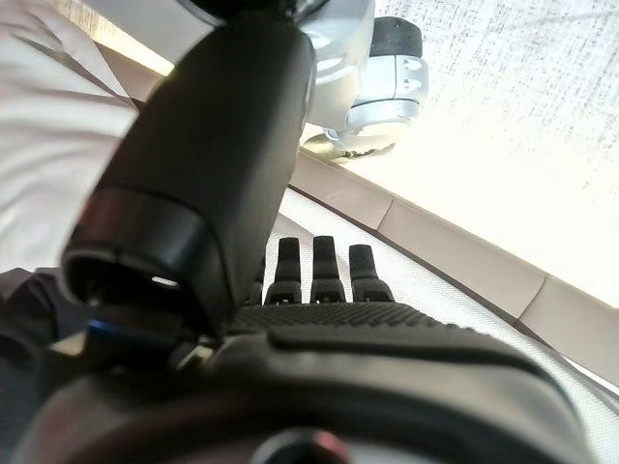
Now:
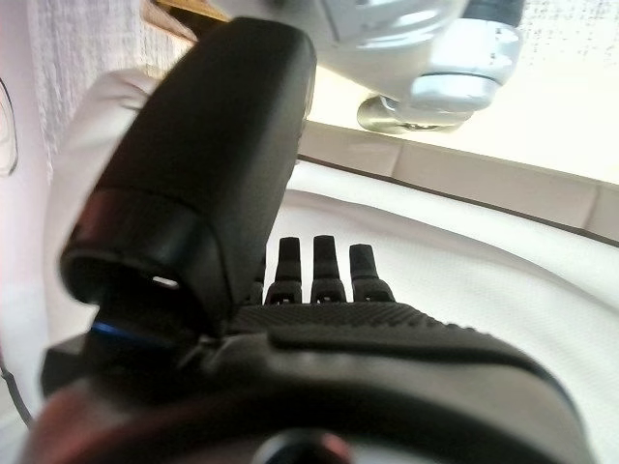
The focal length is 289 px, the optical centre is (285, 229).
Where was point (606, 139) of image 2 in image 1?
[438, 171]
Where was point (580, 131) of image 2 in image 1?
[420, 161]
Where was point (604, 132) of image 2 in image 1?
[436, 165]
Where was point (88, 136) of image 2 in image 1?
out of view
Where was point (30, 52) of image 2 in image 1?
out of view
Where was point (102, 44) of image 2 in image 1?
out of view
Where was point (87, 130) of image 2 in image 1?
out of view
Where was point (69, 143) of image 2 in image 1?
out of view
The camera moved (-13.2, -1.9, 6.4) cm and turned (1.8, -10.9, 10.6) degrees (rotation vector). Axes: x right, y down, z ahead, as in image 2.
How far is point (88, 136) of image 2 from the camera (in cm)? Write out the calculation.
In image 1: out of view, so can't triangulate
Estimated depth ≈ 51.8 cm
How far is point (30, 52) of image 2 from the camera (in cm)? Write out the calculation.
In image 1: out of view, so can't triangulate
Estimated depth ≈ 129.9 cm
